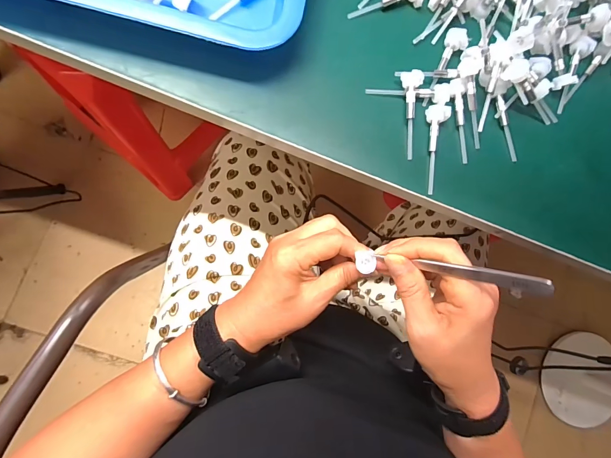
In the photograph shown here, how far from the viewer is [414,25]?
28.3 cm

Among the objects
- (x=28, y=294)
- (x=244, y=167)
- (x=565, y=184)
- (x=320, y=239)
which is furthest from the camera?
(x=28, y=294)

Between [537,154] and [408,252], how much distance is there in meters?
0.16

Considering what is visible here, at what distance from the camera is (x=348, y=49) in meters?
0.28

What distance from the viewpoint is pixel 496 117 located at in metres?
0.27

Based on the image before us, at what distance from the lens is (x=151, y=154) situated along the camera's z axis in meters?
0.76

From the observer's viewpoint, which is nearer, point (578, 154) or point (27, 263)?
point (578, 154)

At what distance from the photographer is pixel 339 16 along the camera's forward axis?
0.917 ft

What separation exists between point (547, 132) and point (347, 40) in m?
0.19

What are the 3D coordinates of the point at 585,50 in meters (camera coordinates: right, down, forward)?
(0.249, -0.158, 0.283)

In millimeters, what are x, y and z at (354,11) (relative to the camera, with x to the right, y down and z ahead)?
(41, -177, 280)

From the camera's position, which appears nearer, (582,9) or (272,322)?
(272,322)

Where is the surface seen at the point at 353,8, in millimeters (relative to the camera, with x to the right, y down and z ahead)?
(41, -180, 281)

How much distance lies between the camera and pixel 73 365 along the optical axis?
907 millimetres

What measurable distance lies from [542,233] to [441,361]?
0.500 ft

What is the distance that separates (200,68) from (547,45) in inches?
11.29

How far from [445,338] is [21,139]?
1246 mm

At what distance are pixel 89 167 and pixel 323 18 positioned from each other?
3.089 feet

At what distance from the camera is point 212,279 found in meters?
0.44

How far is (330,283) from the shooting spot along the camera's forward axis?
0.885ft

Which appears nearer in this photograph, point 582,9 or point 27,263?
point 582,9

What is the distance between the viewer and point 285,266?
0.25 meters

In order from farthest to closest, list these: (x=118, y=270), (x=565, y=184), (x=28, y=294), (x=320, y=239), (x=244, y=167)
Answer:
1. (x=28, y=294)
2. (x=244, y=167)
3. (x=118, y=270)
4. (x=565, y=184)
5. (x=320, y=239)
